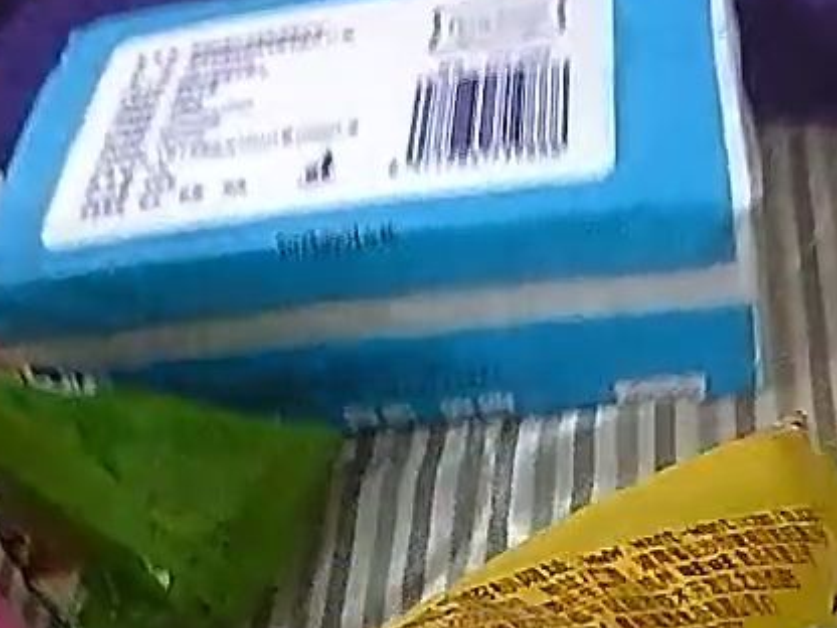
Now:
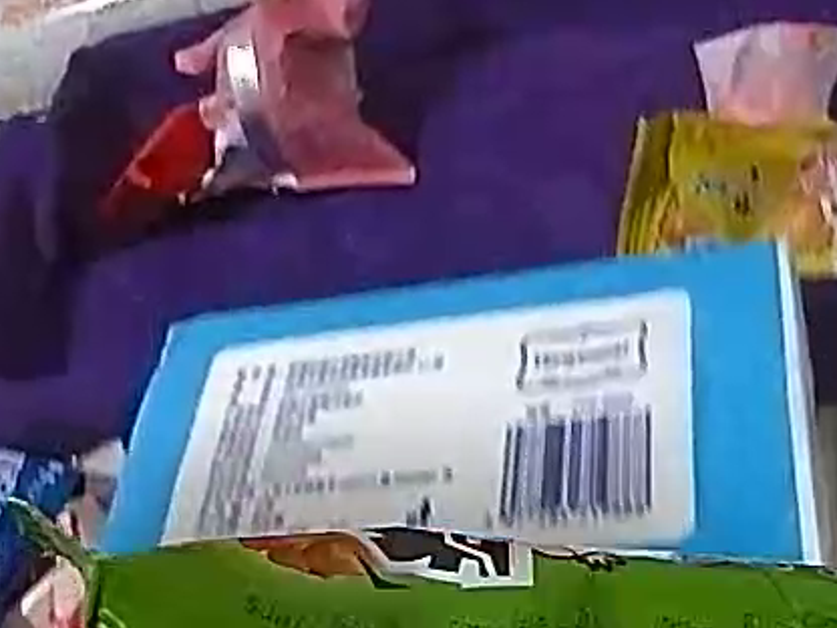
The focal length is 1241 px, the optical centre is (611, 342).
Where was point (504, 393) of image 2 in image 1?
[414, 55]
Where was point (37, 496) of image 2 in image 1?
out of view
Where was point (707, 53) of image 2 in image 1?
out of view
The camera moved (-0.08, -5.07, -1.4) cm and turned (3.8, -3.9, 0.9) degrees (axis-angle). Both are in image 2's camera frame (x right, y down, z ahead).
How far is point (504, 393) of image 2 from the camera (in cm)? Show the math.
In image 1: (414, 55)
Lens distortion: small
Without the rotation = (414, 55) rotated by (-3.8, 3.9, -0.9) degrees = (498, 145)
Disparity in y = 145 - 393 = -248 px
Pixels from centre = 145 - 342 = -197 px
Depth = (focal length * move down - pixels from centre * move ahead) / disparity = (1241 * (-5.07) - (-197) * (-1.4)) / (-248) = (-6291.87 - 275.8) / (-248) = -6567.67 / (-248) = 26.5 cm
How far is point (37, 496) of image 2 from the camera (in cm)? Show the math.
In image 1: out of view, so can't triangulate
Depth ~ 30.9 cm
